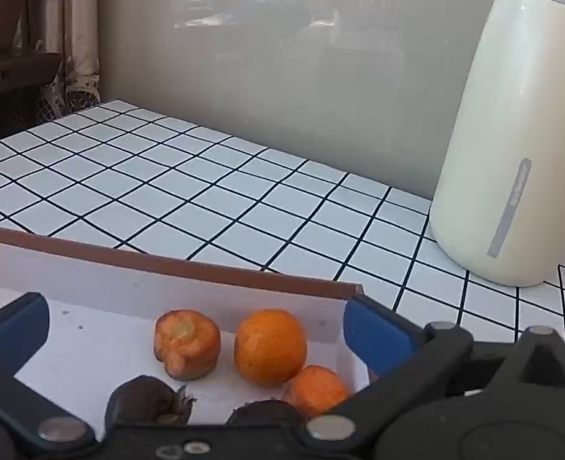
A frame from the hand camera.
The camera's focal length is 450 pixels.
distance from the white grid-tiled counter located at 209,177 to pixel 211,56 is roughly 19.4 cm
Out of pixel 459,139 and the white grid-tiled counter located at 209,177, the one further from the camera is the white grid-tiled counter located at 209,177.
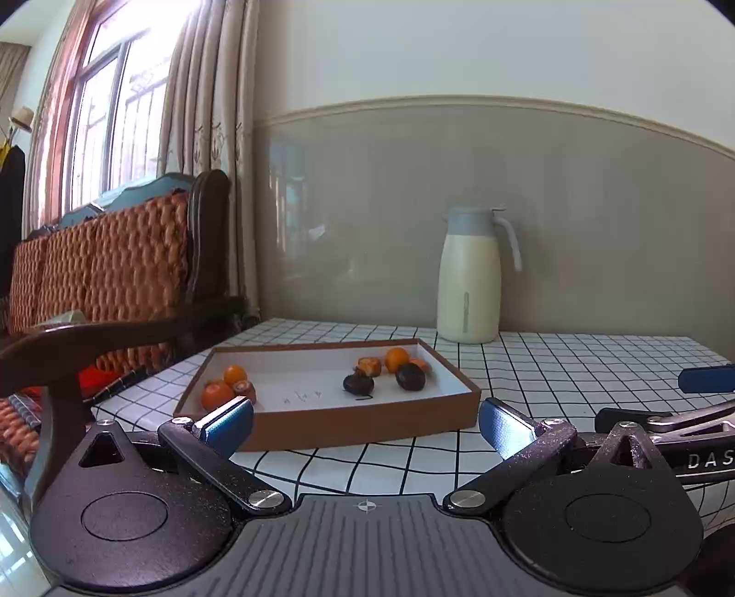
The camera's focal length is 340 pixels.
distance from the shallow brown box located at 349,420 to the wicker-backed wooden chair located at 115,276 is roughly 87.5 cm
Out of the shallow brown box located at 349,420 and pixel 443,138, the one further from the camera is pixel 443,138.
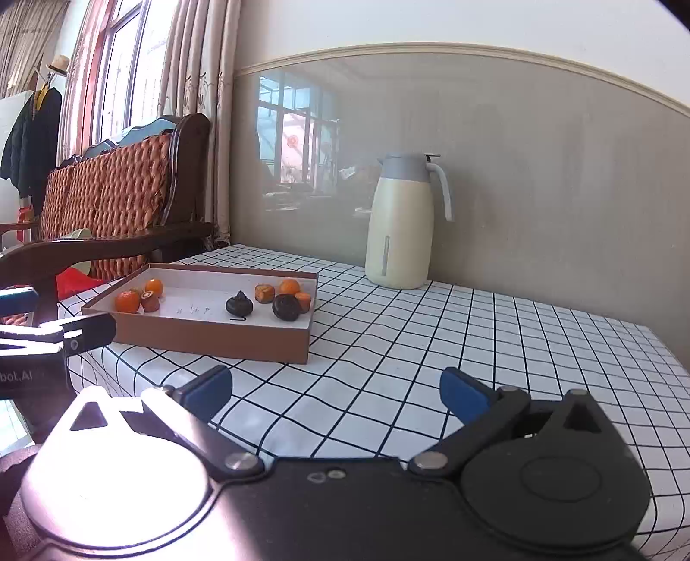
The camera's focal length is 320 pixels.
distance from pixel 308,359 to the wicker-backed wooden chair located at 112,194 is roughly 102.8 cm
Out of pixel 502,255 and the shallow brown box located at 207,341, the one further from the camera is pixel 502,255.
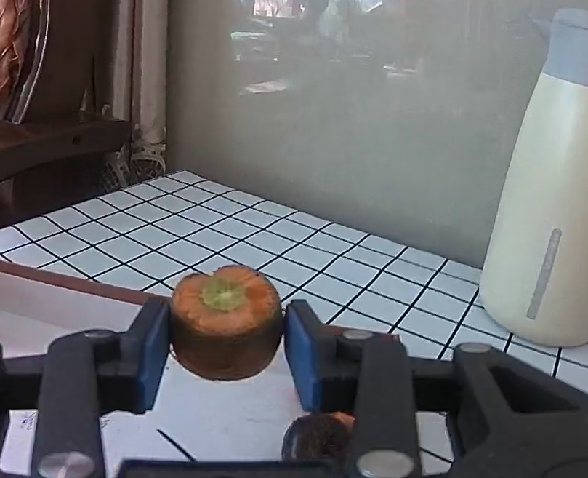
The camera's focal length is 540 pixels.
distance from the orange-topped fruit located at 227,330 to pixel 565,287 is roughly 36.0 cm
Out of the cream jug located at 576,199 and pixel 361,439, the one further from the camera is the cream jug located at 576,199.
